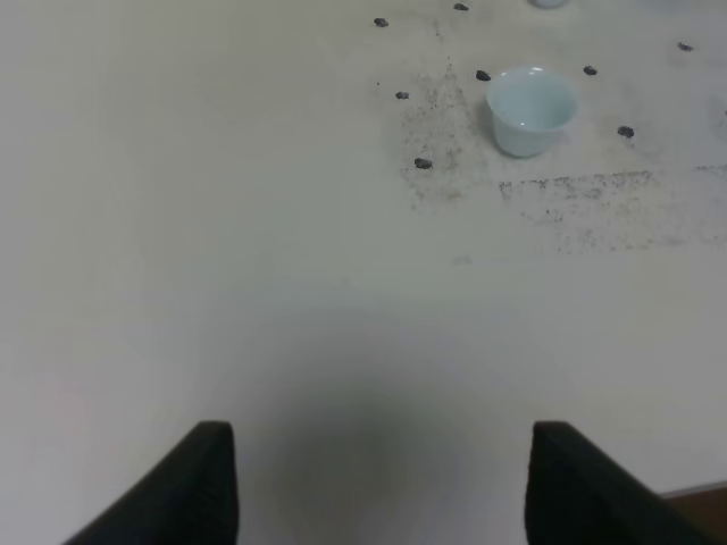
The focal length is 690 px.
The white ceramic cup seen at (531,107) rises 1.5 inches from the table.
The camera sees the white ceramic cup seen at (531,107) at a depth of 17.5 inches.
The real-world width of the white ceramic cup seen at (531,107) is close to 2.1 inches.
